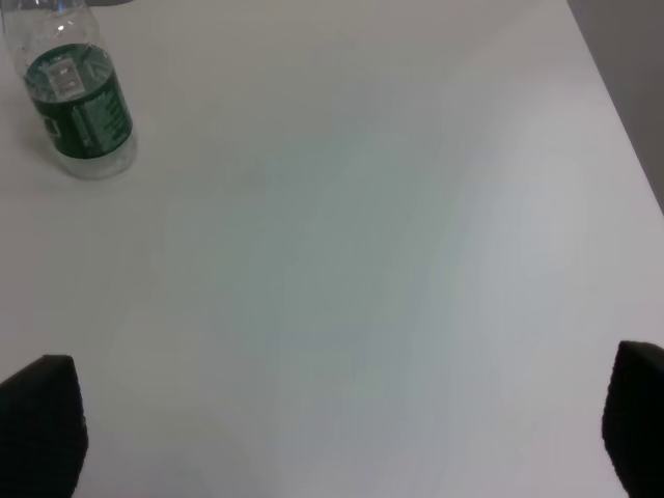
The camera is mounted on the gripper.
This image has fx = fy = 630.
Query: How far vertically does the bottle at x=63, y=62 sit from the gripper's forward line, in the gripper's own frame? (Unit: centimetres) Reply in plain English.
Result: 3.2 centimetres up in the wrist view.
Query: For the bottle at x=63, y=62, what's the left/right correction for the gripper? (Unit: centimetres) Reply in plain English.
Result: 14.9 centimetres to the left, roughly.
Query: Checking: how far is the bottle at x=63, y=62 from my camera right now? (Unit: centimetres) Reply in plain English.
Result: 36.6 centimetres from the camera.
